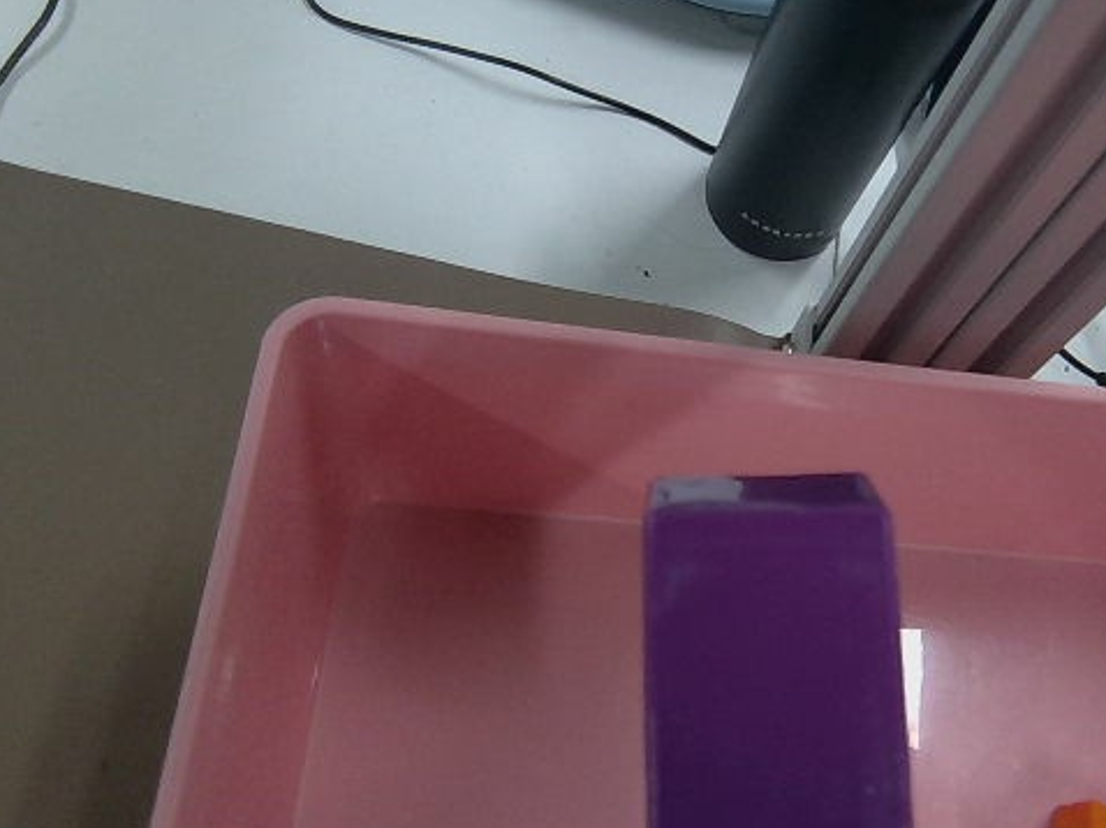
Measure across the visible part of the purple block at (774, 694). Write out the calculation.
True span ~ 3.1 cm
Edge pixels: (646, 696), (901, 693)
Span in the image = sqrt((901 - 646)**2 + (696 - 693)**2) = 255 px
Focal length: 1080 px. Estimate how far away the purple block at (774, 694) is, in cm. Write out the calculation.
Distance from the camera = focal length * true span / span in the image = 1080 * 3.1 / 255 = 13.1 cm
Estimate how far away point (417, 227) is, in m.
0.492
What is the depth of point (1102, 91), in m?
0.220
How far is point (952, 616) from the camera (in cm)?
33.8
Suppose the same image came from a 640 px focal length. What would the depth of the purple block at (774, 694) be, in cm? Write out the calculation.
Distance from the camera = focal length * true span / span in the image = 640 * 3.1 / 255 = 7.8 cm
